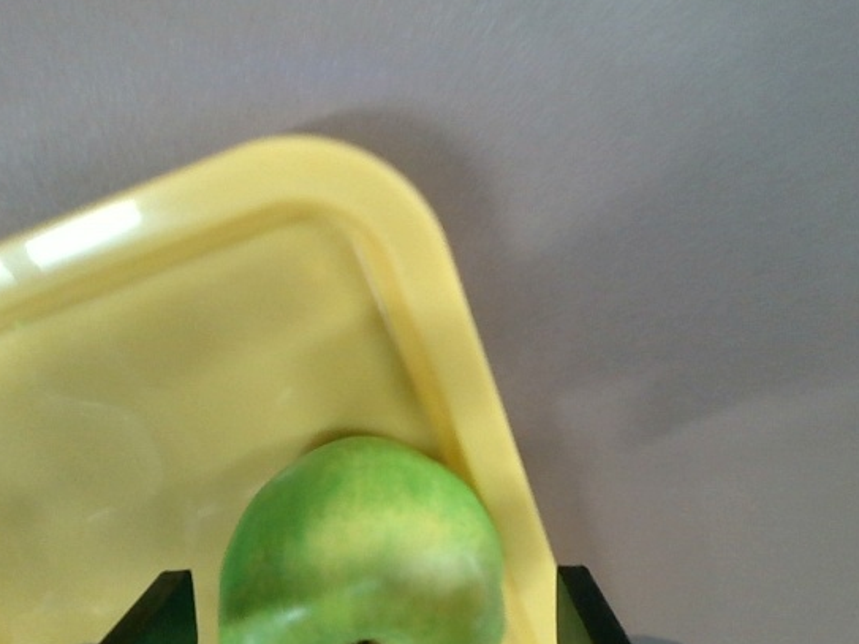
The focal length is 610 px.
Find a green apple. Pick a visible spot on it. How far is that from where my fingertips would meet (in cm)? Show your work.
Where the fingertips would meet: pixel (376, 579), depth ≈ 16.4 cm
Green apple: pixel (361, 608), depth ≈ 14.2 cm
Forward = object depth - fingertip depth = 14.2 - 16.4 = -2.2 cm
Right of the fingertips ≈ -0.2 cm
Down from the fingertips ≈ -0.1 cm
Distance = √(forward² + right² + down²) = √((-2.2)² + (-0.2)² + (-0.1)²) = 2.2 cm
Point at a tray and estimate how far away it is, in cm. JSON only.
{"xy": [119, 366], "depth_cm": 17.1}
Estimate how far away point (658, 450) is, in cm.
20.7
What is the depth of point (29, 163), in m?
0.161
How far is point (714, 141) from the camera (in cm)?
16.5
